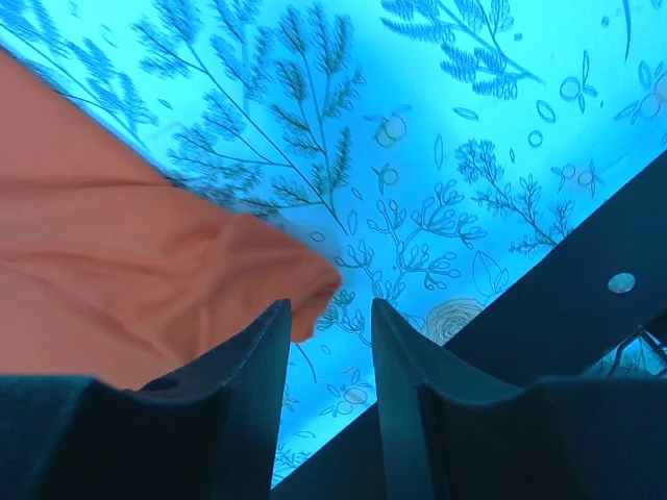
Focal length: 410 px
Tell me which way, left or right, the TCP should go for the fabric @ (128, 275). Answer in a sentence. To reach the fabric @ (128, 275), the hand has to go left.
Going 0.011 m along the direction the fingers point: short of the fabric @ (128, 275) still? Yes
